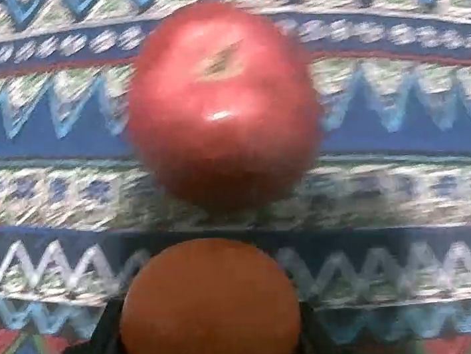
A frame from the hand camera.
The red apple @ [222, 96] vs the small orange @ [211, 325]: smaller in real life is the small orange.
The vertical direction in the picture that takes the small orange @ [211, 325] to the red apple is up.
